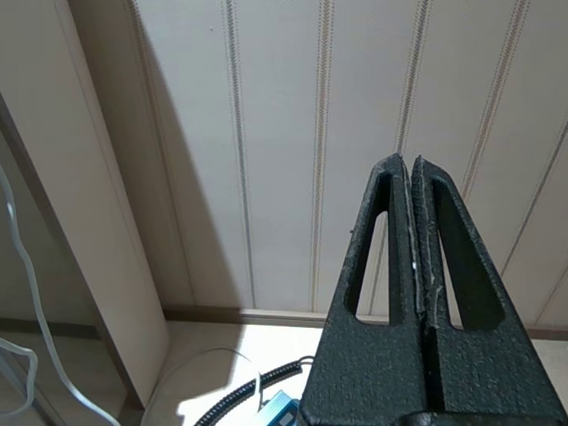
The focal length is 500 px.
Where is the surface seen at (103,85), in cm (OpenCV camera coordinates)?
(-25.1, -18.2, 74.1)

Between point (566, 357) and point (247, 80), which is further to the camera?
point (566, 357)

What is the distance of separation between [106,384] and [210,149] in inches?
20.94

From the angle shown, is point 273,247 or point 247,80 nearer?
point 247,80

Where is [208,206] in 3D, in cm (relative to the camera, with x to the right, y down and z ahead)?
(-12.3, -1.2, 87.8)

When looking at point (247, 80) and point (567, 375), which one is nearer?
point (247, 80)

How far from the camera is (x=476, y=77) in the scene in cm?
62.8

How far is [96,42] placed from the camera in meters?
0.693

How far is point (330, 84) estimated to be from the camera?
682 mm

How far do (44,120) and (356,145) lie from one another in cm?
40.4

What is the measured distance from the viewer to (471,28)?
0.586 metres

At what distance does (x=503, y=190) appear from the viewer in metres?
0.752

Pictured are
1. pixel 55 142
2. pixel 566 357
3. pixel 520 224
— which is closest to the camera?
pixel 55 142

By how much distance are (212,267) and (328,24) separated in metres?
0.539

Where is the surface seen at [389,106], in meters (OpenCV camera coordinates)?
(0.152, -0.152, 0.687)

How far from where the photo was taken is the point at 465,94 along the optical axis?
2.132 ft

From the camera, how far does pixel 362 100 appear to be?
2.263ft

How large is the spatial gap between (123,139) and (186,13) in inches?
9.66

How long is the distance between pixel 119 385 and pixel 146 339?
0.129 m

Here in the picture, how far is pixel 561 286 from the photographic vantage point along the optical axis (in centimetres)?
89.0

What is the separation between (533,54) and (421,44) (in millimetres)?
147

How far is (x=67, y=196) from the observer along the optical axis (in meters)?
0.658

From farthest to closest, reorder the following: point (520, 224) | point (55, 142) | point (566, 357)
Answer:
point (566, 357)
point (520, 224)
point (55, 142)
